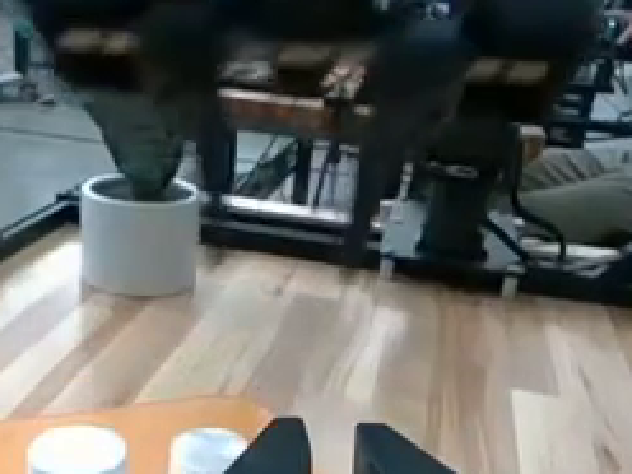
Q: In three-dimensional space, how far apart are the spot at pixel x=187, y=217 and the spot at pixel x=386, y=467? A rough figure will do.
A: 53 cm
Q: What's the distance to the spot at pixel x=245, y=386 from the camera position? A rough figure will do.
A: 49 cm
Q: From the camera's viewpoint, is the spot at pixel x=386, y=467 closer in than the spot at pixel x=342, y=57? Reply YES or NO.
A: YES
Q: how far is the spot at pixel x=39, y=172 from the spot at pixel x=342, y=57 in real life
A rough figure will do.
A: 370 cm
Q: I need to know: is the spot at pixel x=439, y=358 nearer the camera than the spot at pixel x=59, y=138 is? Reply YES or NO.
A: YES
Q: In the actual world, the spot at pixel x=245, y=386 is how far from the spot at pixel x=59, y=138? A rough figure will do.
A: 407 cm
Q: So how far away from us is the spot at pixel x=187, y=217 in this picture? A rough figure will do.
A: 61 cm
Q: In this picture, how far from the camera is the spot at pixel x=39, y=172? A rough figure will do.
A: 373 cm
